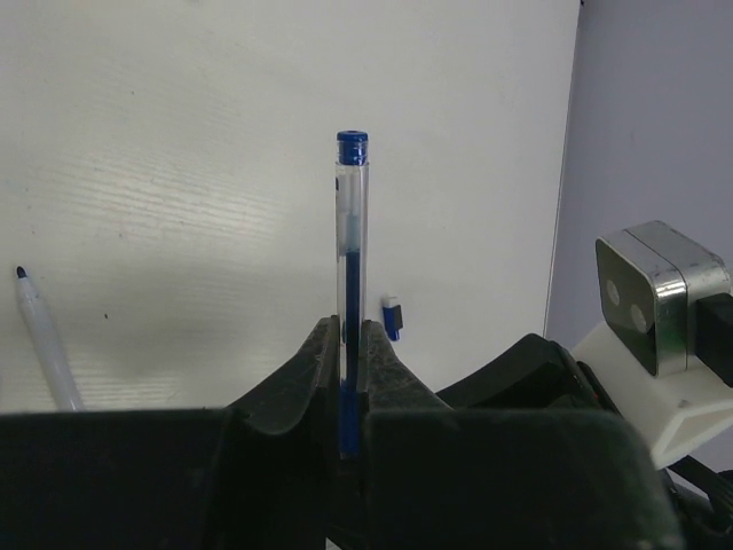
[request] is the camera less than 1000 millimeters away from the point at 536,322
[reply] yes
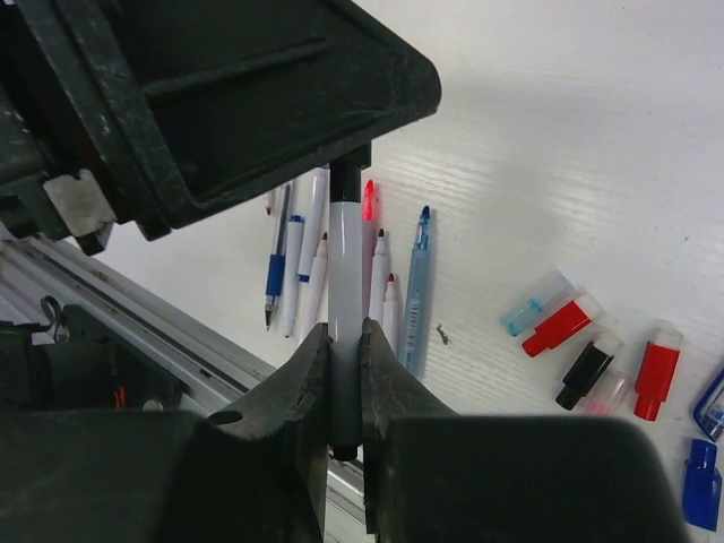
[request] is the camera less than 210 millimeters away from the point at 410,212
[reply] no
